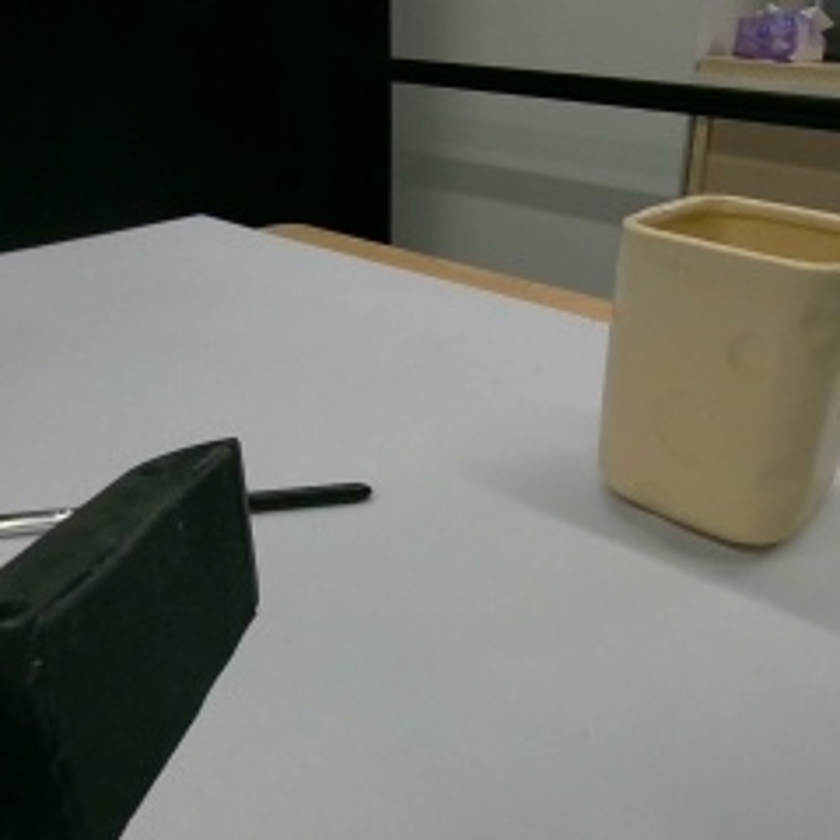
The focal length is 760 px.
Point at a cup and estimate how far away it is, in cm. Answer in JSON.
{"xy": [743, 362], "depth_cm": 24.2}
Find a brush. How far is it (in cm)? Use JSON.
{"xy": [309, 498], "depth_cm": 28.8}
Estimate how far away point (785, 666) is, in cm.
22.6
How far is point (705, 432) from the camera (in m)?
0.259
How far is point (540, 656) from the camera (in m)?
0.227
